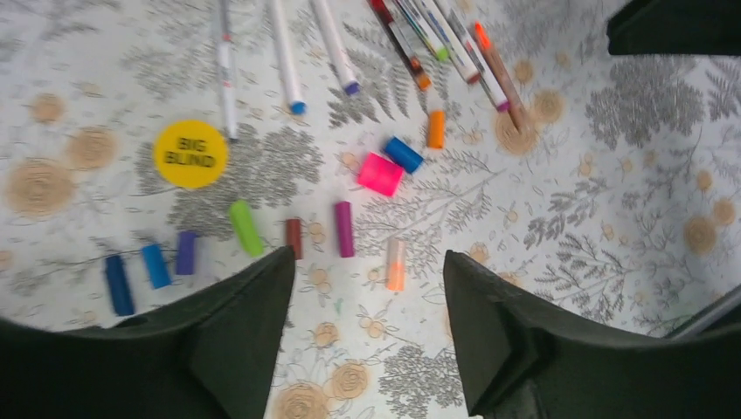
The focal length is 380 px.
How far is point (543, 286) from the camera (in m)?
0.33
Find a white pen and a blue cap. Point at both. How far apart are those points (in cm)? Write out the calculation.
White pen: pixel (333, 41), depth ≈ 29.6 cm
Blue cap: pixel (397, 150), depth ≈ 29.4 cm
Difference in the image plane ≈ 10.0 cm
Depth difference = 29.6 − 29.4 = 0.2 cm
Total distance = √(difference in the image plane² + depth difference²) = √(10.0² + 0.2²) = 10.0 cm
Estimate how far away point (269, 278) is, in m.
0.12
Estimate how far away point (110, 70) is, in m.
0.27
